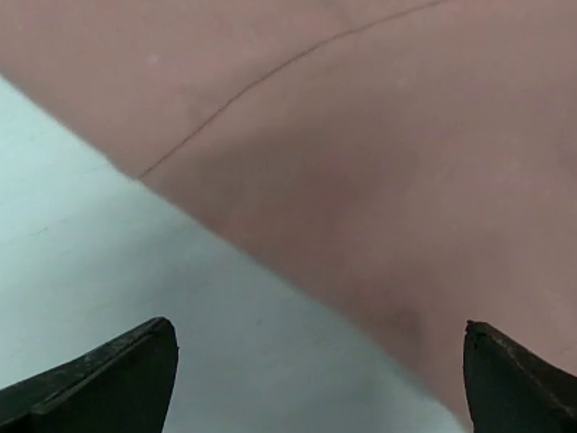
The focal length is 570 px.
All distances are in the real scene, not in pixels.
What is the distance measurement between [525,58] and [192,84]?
0.332ft

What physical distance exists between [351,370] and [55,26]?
0.145 metres

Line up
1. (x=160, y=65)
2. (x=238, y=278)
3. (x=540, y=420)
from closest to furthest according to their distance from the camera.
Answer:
1. (x=540, y=420)
2. (x=160, y=65)
3. (x=238, y=278)

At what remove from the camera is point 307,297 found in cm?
19.5

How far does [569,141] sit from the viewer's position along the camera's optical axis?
17.8 centimetres

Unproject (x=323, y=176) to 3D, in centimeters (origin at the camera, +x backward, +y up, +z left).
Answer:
(-18.0, 1.2, -1.1)

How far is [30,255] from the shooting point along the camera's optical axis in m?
0.189

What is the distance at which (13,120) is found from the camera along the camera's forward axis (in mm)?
178

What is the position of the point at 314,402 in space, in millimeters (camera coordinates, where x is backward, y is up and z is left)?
(-207, -70, -10)

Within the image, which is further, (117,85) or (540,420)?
(117,85)

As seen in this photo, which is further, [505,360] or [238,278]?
[238,278]

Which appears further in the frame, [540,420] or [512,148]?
[512,148]

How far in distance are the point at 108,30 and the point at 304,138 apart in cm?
6.3

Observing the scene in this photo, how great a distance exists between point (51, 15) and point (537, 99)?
145 millimetres

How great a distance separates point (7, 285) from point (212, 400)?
0.079m

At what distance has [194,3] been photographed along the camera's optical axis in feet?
0.547

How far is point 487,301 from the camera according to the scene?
0.630 ft

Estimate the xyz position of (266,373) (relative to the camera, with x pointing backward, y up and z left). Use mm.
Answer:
(-203, -57, 8)

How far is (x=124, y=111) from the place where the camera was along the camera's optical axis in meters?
0.176

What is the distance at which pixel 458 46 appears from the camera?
0.171 metres

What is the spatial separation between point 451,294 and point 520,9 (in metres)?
0.092

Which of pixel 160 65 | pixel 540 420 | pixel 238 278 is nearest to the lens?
pixel 540 420

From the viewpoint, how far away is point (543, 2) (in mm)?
168
